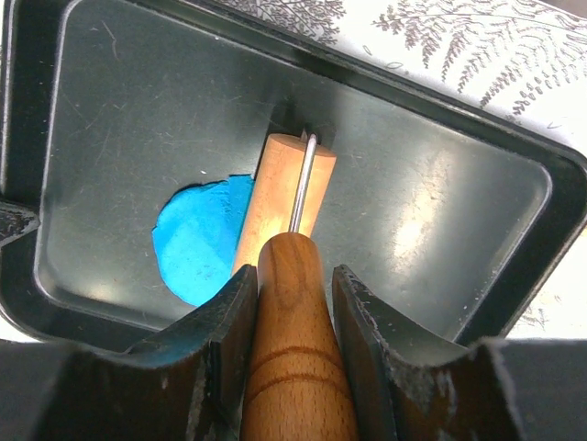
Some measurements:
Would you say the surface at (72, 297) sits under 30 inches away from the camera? Yep.
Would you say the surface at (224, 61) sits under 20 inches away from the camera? Yep.
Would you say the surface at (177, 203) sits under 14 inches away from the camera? Yep.
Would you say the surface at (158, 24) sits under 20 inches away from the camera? Yep.
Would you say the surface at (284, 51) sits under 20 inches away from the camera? Yep.
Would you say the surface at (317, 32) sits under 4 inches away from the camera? Nope.
